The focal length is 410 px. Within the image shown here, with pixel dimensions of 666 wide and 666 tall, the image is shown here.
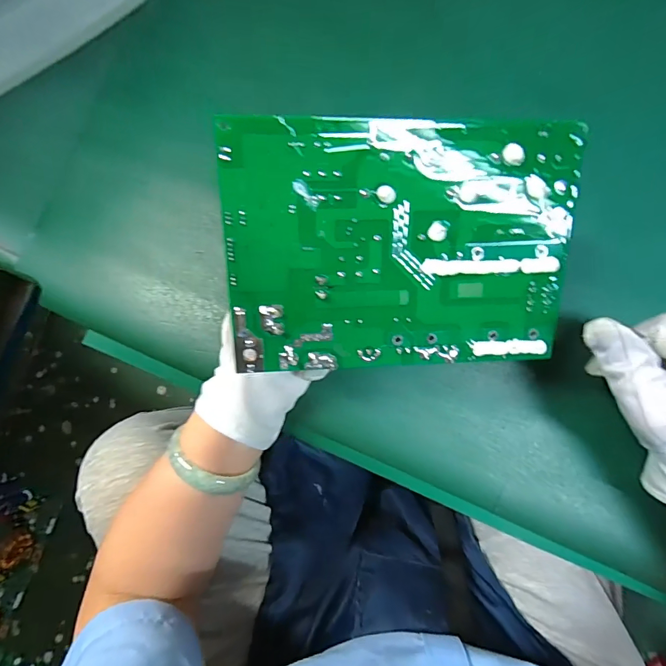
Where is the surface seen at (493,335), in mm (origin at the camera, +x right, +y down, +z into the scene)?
(100, 1, 255)

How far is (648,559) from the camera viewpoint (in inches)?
11.90

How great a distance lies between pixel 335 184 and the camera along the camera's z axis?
8.62 inches

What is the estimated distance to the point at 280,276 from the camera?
231 millimetres

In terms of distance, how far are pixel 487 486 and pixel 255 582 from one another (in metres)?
0.236

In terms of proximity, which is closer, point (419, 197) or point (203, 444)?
point (419, 197)

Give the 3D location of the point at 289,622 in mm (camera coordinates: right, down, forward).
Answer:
(-41, 273, 388)

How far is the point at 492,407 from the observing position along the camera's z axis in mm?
320

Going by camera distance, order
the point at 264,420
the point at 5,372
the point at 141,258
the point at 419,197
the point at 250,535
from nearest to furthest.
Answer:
the point at 419,197
the point at 264,420
the point at 141,258
the point at 250,535
the point at 5,372

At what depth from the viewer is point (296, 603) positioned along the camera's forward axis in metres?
0.394

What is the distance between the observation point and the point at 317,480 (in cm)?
49.6

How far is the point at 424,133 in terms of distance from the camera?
0.723ft

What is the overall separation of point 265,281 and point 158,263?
0.164 meters

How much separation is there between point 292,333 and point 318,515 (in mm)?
306

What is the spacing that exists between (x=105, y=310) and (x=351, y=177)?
9.74 inches

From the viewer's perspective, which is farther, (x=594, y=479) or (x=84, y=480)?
(x=84, y=480)

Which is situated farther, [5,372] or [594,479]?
[5,372]

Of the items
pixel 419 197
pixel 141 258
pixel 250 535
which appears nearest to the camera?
pixel 419 197

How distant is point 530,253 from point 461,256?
4.1 centimetres

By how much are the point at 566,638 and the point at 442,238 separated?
0.391 meters

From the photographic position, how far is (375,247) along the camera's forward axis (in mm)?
231

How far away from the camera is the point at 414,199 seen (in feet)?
0.739

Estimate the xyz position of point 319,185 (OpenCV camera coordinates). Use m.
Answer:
(-0.007, -0.078, 0.218)
